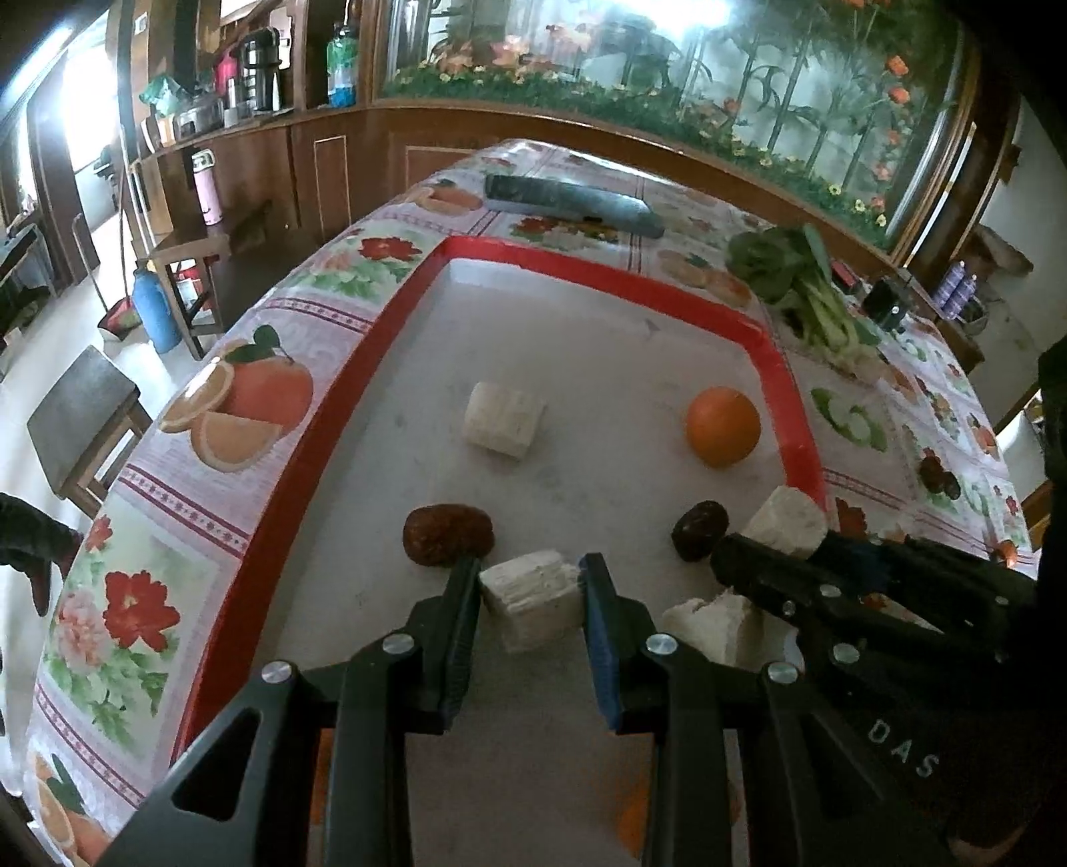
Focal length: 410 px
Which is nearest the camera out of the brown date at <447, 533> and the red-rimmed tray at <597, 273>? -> the brown date
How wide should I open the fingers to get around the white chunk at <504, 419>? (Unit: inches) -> approximately 1.0in
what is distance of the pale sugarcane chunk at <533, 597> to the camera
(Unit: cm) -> approximately 10.1cm
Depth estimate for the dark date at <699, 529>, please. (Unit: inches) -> approximately 5.5in
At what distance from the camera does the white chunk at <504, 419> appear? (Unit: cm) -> approximately 14.5cm
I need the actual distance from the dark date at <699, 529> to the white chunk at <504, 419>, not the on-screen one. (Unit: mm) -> approximately 82mm
